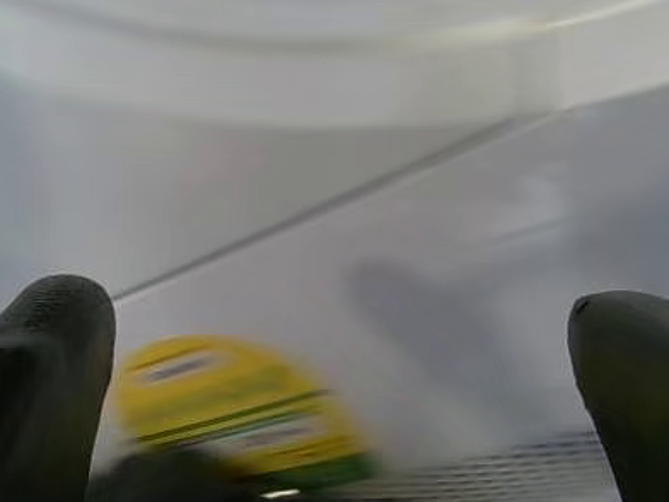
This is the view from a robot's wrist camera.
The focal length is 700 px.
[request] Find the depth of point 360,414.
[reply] 0.219 meters.
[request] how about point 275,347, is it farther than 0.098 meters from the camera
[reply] Yes.
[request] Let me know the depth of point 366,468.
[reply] 0.232 meters.
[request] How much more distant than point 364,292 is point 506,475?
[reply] 0.039 meters.
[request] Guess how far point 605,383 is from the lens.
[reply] 0.095 meters.
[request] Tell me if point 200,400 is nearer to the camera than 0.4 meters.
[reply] Yes.
